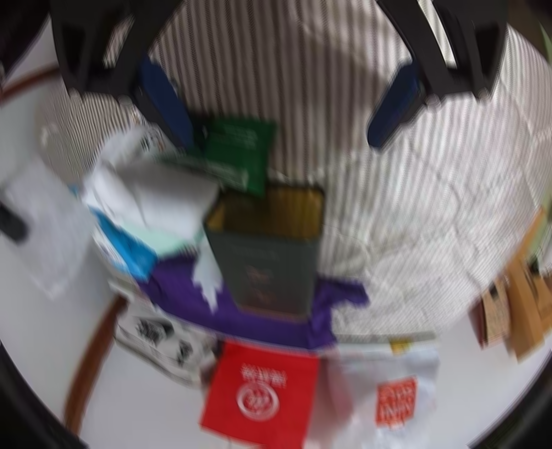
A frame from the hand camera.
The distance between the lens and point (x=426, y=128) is 12 centimetres.
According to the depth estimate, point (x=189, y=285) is 31 centimetres from the camera.
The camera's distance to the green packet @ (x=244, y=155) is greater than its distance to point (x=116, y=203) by 4 centimetres.
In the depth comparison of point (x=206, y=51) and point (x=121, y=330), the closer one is point (x=206, y=51).
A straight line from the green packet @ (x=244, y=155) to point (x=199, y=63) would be 8 centimetres long.
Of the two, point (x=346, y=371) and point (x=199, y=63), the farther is point (x=346, y=371).
